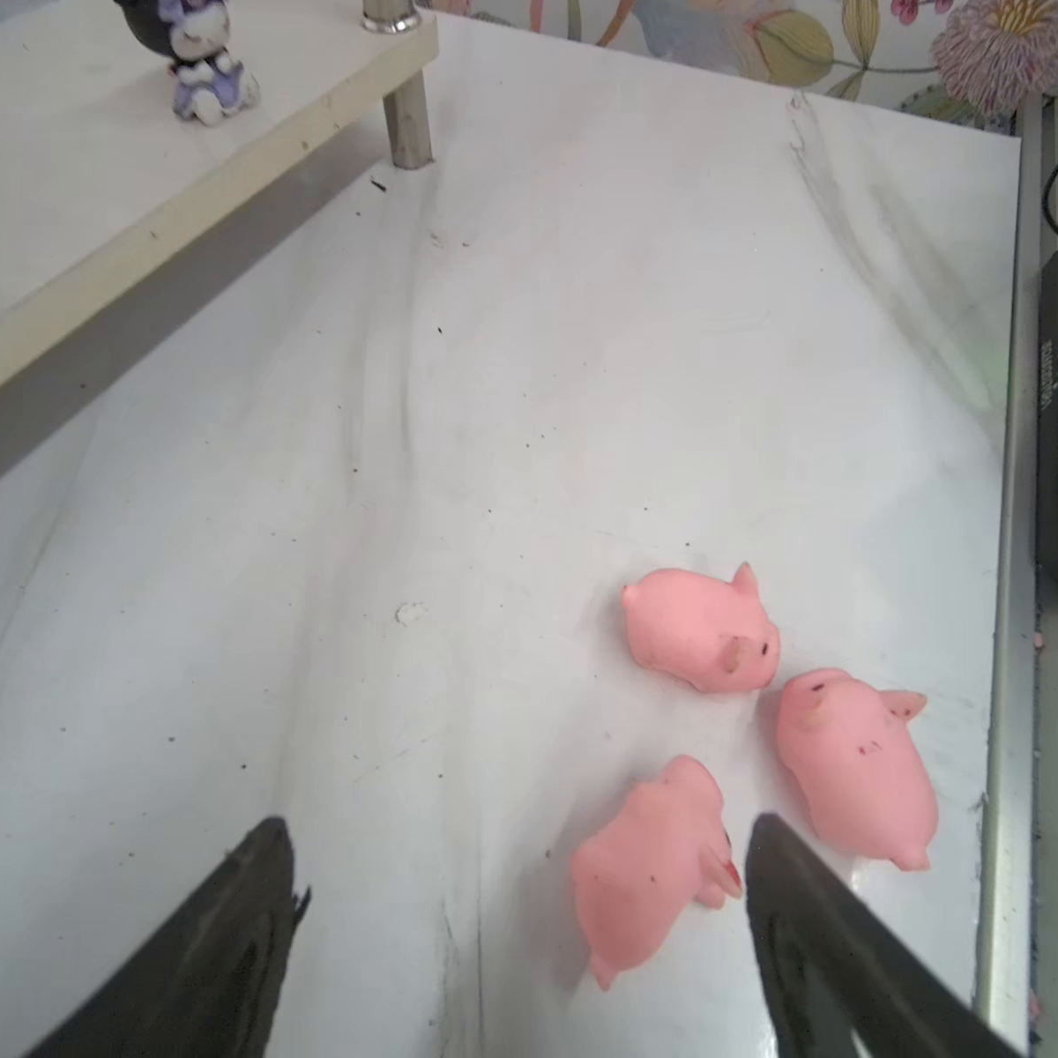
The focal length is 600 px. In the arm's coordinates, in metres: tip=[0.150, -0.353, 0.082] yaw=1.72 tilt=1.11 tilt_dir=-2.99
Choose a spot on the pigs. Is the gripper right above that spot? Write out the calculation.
Pigs: pixel (863, 773)
Going straight down, the gripper lands at: (516, 908)
Offset right in the image ~ 0.088 m
Offset up in the image ~ 0.024 m
Image right, in the arm's axes = (cos(yaw), sin(yaw)) = (cos(1.72), sin(1.72)) = (-0.149, 0.989)
Image up, in the arm's axes = (-sin(yaw), cos(yaw)) = (-0.989, -0.149)
Move = offset right * image right + offset up * image up = 0.088 * (-0.149, 0.989) + 0.024 * (-0.989, -0.149) = (-0.037, 0.083) m
New position = tip + move = (0.150, -0.353) + (-0.037, 0.083) = (0.113, -0.270) m
Length of the move = sqrt((-0.037)**2 + 0.083**2) = 0.091 m
Lined up (within 0.02 m)? 0.091 >= 0.02, so no
